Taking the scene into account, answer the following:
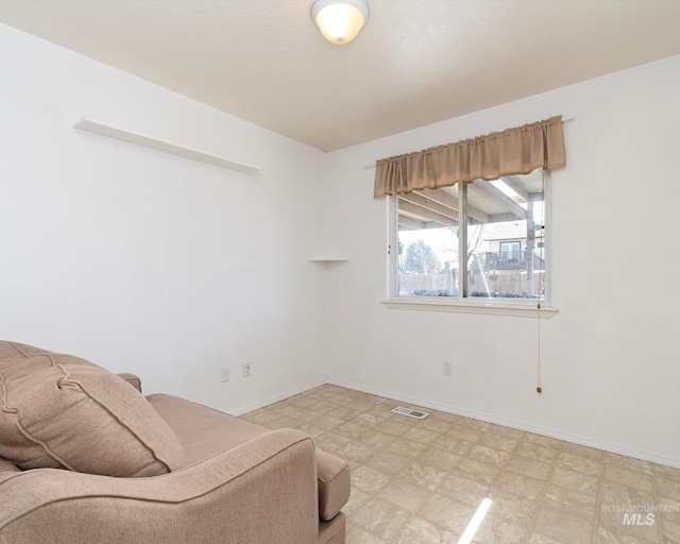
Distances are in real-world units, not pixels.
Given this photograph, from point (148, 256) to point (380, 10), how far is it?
2.03 metres

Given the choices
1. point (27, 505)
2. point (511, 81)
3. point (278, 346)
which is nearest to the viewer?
point (27, 505)

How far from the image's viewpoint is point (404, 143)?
3348 millimetres

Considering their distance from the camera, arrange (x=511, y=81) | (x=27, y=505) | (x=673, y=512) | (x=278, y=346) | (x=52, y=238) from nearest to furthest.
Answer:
(x=27, y=505) < (x=673, y=512) < (x=52, y=238) < (x=511, y=81) < (x=278, y=346)

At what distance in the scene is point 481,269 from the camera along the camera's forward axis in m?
3.02

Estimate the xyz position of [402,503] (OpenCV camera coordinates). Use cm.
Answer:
(31, 117, 185)

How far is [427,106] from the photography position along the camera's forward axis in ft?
9.28

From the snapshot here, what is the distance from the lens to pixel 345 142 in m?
3.61

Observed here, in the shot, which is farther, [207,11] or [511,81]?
[511,81]

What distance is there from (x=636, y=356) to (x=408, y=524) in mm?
1791

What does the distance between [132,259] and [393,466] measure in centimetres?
211

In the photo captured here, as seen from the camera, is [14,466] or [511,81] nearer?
[14,466]

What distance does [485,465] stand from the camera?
2197 mm

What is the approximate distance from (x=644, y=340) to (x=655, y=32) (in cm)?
176

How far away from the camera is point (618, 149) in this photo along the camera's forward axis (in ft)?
7.73

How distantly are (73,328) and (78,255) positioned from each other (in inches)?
17.0

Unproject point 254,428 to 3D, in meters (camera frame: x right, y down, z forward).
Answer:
(-0.38, 0.69, 1.62)

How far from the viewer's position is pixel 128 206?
238 centimetres

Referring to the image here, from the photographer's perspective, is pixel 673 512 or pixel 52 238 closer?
pixel 673 512

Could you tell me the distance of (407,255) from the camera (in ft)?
11.4

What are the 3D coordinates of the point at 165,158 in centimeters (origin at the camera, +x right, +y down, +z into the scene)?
(-122, -79, 256)

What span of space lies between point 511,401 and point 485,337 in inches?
19.7

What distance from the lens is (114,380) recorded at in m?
0.94
